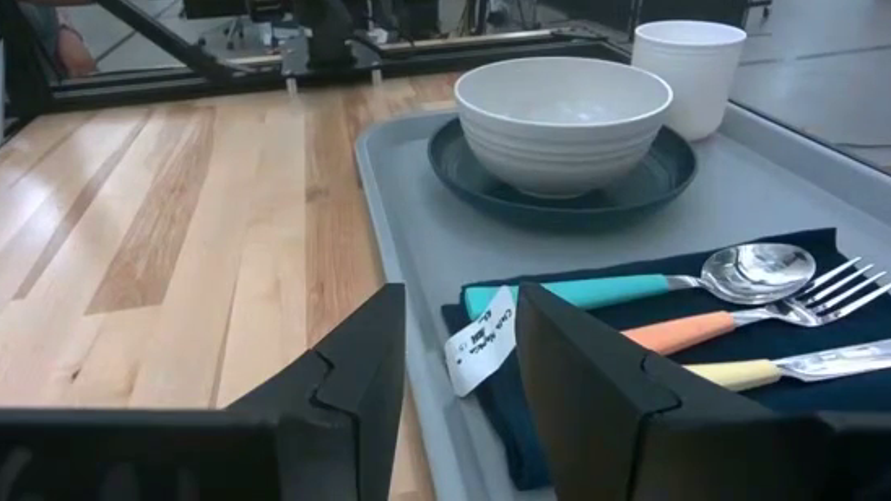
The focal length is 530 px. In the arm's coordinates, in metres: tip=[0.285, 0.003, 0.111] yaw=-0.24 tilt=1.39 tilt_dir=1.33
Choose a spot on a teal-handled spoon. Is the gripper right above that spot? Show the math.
Teal-handled spoon: at (760, 269)
Spot straight below the gripper: below the picture
Gap right in the picture ≈ 0.181 m
Gap up in the picture ≈ 0.148 m
Picture right, in the arm's axes = (cos(yaw), sin(yaw)) = (cos(-0.24), sin(-0.24)) = (0.971, -0.238)
Picture up, in the arm's axes = (-sin(yaw), cos(yaw)) = (0.238, 0.971)
Move = gap right * picture right + gap up * picture up = 0.181 * (0.971, -0.238) + 0.148 * (0.238, 0.971) = (0.211, 0.101) m
Target = tip + move = (0.285, 0.003) + (0.211, 0.101) = (0.496, 0.104) m
Length of the move = sqrt(0.211^2 + 0.101^2) = 0.234 m
Lined up (within 0.02 m)? 0.234 >= 0.02, so no
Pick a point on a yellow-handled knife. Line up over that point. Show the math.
Yellow-handled knife: at (847, 358)
Spot straight below the gripper: below the picture
Gap right in the picture ≈ 0.194 m
Gap up in the picture ≈ 0.092 m
Picture right, in the arm's axes = (cos(yaw), sin(yaw)) = (cos(-0.24), sin(-0.24)) = (0.971, -0.238)
Picture up, in the arm's axes = (-sin(yaw), cos(yaw)) = (0.238, 0.971)
Move = gap right * picture right + gap up * picture up = 0.194 * (0.971, -0.238) + 0.092 * (0.238, 0.971) = (0.210, 0.043) m
Target = tip + move = (0.285, 0.003) + (0.210, 0.043) = (0.495, 0.046) m
Length of the move = sqrt(0.210^2 + 0.043^2) = 0.214 m
Lined up before the move (within 0.02 m)? 0.214 >= 0.02, so no
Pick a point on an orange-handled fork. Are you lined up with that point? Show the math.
Orange-handled fork: at (821, 293)
Spot straight below the gripper: below the picture
Gap right in the picture ≈ 0.209 m
Gap up in the picture ≈ 0.136 m
Picture right, in the arm's axes = (cos(yaw), sin(yaw)) = (cos(-0.24), sin(-0.24)) = (0.971, -0.238)
Picture up, in the arm's axes = (-sin(yaw), cos(yaw)) = (0.238, 0.971)
Move = gap right * picture right + gap up * picture up = 0.209 * (0.971, -0.238) + 0.136 * (0.238, 0.971) = (0.235, 0.082) m
Target = tip + move = (0.285, 0.003) + (0.235, 0.082) = (0.520, 0.085) m
Length of the move = sqrt(0.235^2 + 0.082^2) = 0.249 m
Lined up (within 0.02 m)? 0.249 >= 0.02, so no
